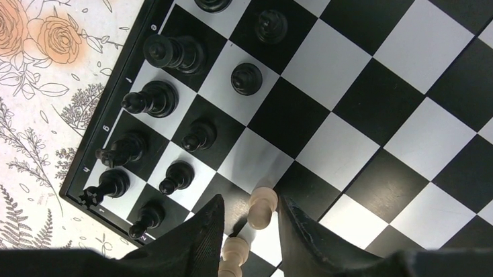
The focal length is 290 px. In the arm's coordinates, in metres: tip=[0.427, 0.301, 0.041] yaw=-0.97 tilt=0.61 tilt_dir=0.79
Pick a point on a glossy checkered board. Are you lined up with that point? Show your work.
Glossy checkered board: pixel (381, 130)
Going straight down, the gripper lands at: (253, 194)
Gap right in the picture ≈ 0.065 m
Gap up in the picture ≈ 0.034 m
Picture right, in the arm's axes = (cos(yaw), sin(yaw)) = (cos(-0.97), sin(-0.97)) = (0.565, -0.825)
Picture up, in the arm's axes = (-sin(yaw), cos(yaw)) = (0.825, 0.565)
Move = gap right × picture right + gap up × picture up = 0.065 × (0.565, -0.825) + 0.034 × (0.825, 0.565) = (0.065, -0.034) m
Target = tip + move = (0.427, 0.301) + (0.065, -0.034) = (0.492, 0.267) m
Length of the move = √(0.065² + (-0.034)²) = 0.073 m
Lined up (within 0.02 m)? 0.073 ≥ 0.02, so no
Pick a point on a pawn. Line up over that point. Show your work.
Pawn: pixel (180, 174)
Going straight down, the gripper lands at: (253, 194)
Gap right in the picture ≈ -0.042 m
Gap up in the picture ≈ 0.009 m
Picture right, in the arm's axes = (cos(yaw), sin(yaw)) = (cos(-0.97), sin(-0.97)) = (0.565, -0.825)
Picture up, in the arm's axes = (-sin(yaw), cos(yaw)) = (0.825, 0.565)
Move = gap right × picture right + gap up × picture up = -0.042 × (0.565, -0.825) + 0.009 × (0.825, 0.565) = (-0.016, 0.040) m
Target = tip + move = (0.427, 0.301) + (-0.016, 0.040) = (0.411, 0.341) m
Length of the move = √((-0.016)² + 0.040²) = 0.043 m
Lined up before the move (within 0.02 m)? 0.043 ≥ 0.02, so no
